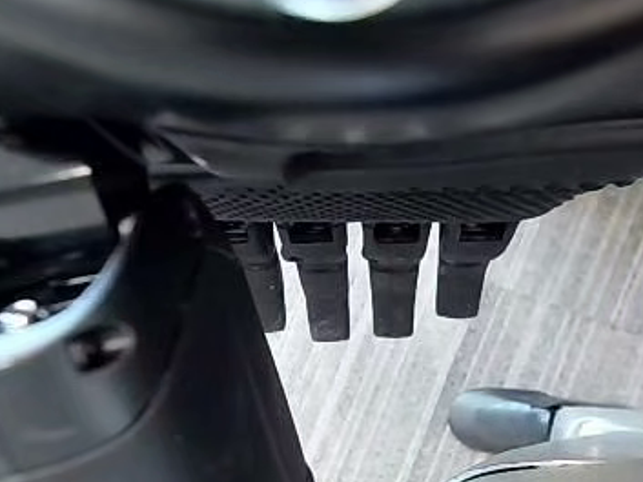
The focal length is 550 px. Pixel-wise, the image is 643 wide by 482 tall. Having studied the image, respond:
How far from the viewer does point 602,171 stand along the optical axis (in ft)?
0.23

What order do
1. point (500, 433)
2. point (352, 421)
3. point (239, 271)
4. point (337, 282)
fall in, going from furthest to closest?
point (352, 421), point (500, 433), point (337, 282), point (239, 271)

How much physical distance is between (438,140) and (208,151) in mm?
26

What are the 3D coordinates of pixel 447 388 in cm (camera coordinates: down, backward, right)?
(15.3, -55.3, 13.0)

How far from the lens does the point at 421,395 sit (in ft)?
1.83

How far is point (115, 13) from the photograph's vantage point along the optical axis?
0.162 ft

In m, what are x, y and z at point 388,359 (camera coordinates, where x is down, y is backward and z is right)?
(0.125, -0.571, 0.072)

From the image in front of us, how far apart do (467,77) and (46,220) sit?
0.144 ft

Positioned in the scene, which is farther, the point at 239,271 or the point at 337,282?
the point at 337,282

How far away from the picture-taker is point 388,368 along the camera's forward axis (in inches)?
22.42

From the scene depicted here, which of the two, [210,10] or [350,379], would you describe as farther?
[350,379]

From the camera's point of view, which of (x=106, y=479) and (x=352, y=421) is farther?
(x=352, y=421)

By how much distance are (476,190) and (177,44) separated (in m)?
0.04

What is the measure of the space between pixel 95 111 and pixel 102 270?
16 millimetres

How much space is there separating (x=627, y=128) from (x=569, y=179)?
1.2cm

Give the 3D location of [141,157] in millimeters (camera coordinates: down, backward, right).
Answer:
(-9, -64, -20)

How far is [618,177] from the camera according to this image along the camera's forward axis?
0.07m

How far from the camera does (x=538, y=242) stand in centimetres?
55.3

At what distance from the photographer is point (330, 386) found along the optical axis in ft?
1.91

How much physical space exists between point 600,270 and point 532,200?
52.2cm

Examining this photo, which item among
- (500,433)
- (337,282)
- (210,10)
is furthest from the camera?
(500,433)

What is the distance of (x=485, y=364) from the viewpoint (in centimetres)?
54.9

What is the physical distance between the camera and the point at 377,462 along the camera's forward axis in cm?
56.0
